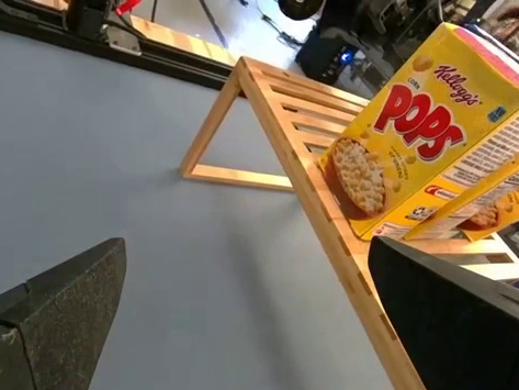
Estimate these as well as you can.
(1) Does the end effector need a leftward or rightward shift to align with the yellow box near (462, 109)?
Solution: I'd say right.
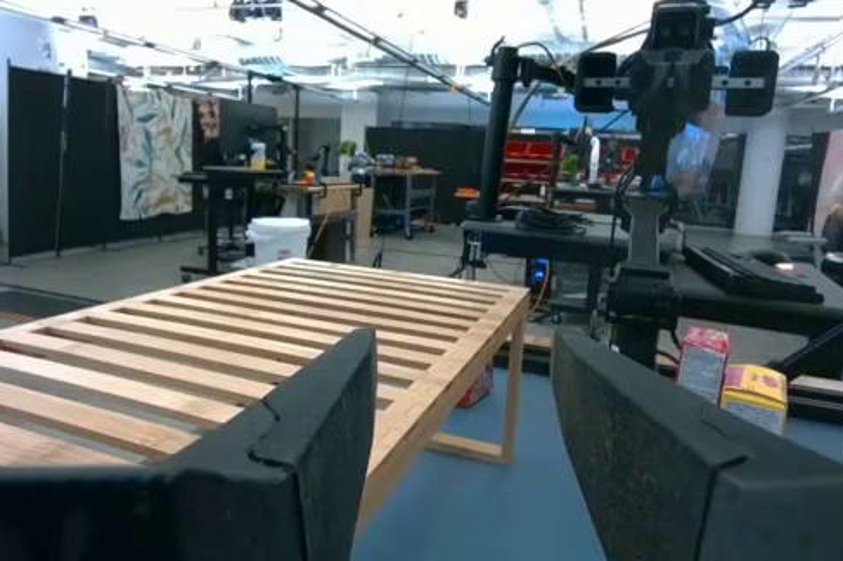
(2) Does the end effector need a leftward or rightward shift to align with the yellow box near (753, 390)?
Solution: I'd say right.
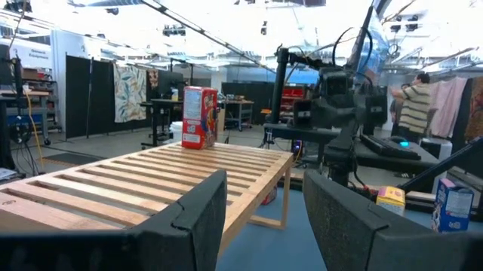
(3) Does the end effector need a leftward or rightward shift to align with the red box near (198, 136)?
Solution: I'd say left.
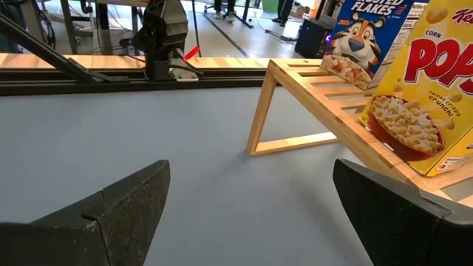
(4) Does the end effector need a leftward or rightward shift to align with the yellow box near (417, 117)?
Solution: I'd say right.
